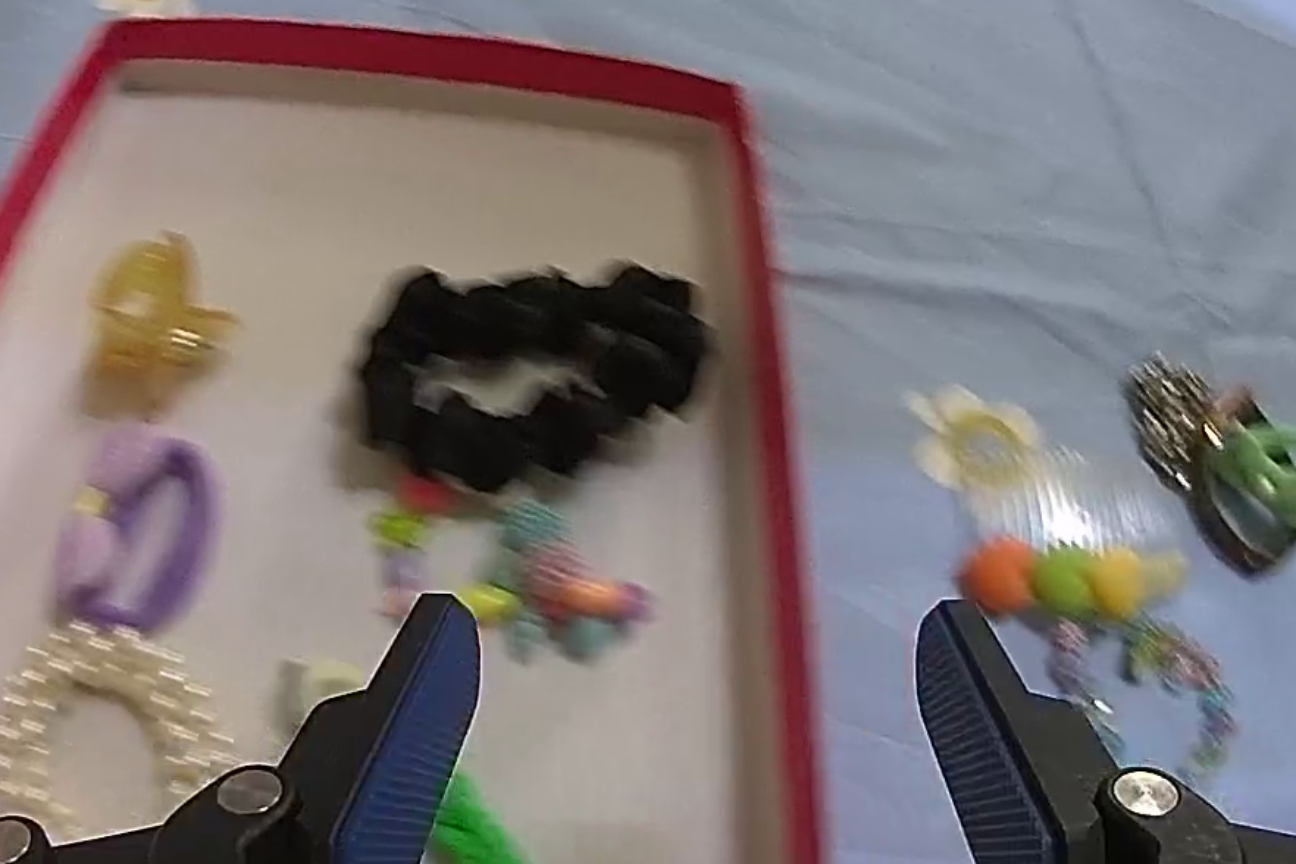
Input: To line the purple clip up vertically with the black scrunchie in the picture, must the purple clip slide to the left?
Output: no
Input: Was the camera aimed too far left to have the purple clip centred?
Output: no
